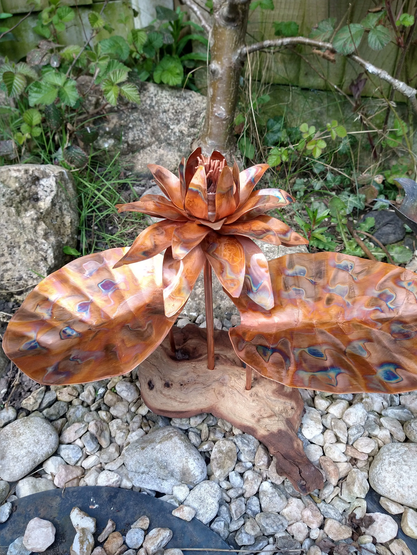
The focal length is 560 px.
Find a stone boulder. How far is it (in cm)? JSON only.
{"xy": [154, 127], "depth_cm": 109.9}
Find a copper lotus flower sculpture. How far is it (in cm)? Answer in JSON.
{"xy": [211, 228], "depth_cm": 56.9}
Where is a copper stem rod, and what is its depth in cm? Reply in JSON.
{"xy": [208, 313], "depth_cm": 64.6}
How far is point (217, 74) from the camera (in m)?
0.96
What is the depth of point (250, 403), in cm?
67.4
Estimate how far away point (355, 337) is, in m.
0.62
